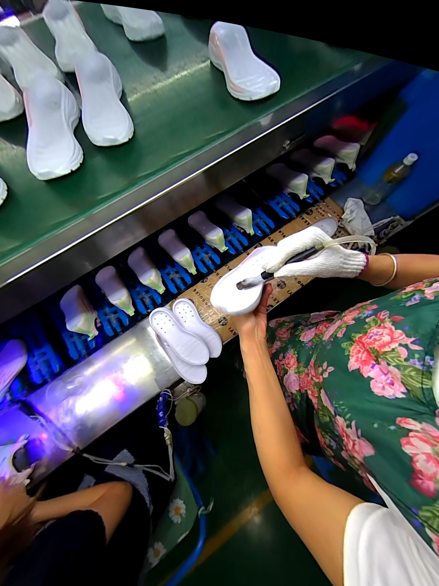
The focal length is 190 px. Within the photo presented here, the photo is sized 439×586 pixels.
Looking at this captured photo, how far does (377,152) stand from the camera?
54.4 centimetres

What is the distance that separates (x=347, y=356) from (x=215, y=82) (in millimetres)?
595

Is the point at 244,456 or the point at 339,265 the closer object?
the point at 339,265

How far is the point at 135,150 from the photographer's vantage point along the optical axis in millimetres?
382

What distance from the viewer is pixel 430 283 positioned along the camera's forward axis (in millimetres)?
218

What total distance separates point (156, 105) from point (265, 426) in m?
0.658

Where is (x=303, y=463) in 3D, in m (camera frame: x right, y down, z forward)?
(0.125, 0.254, 0.276)

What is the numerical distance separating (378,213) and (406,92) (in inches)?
12.22

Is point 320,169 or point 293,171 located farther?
point 293,171

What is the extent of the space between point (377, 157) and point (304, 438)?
772 mm

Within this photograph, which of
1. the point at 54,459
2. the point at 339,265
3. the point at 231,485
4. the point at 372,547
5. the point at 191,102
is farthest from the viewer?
the point at 231,485

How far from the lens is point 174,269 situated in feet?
2.434

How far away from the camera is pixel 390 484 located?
12.3 cm

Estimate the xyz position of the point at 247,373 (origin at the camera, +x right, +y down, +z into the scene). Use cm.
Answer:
(5.3, 14.8, 34.3)

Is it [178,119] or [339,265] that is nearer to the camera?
[339,265]

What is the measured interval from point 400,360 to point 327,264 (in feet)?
0.526

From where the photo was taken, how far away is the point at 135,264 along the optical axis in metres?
0.685

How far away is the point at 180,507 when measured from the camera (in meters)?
0.694

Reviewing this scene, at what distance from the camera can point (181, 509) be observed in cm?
69.2

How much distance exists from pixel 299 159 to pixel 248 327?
757 millimetres

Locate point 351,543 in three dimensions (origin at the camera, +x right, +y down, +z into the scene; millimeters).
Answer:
(115, 219, 162)

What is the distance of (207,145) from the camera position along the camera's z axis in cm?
35.5

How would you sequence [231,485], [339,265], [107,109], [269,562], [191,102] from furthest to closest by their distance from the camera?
[269,562] > [231,485] > [191,102] > [107,109] > [339,265]
